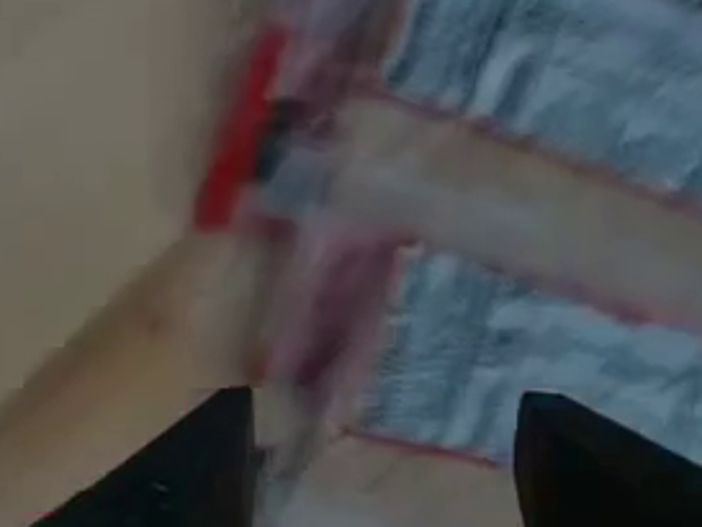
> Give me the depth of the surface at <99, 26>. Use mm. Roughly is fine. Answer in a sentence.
In this image, the depth of the surface at <99, 26> is roughly 164 millimeters.
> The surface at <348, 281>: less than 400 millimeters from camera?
yep
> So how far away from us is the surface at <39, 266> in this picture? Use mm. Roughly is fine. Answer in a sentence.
The camera is separated from the surface at <39, 266> by 160 millimeters.
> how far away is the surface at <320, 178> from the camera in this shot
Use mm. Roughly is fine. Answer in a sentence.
From the lens, the surface at <320, 178> is about 163 millimeters away.
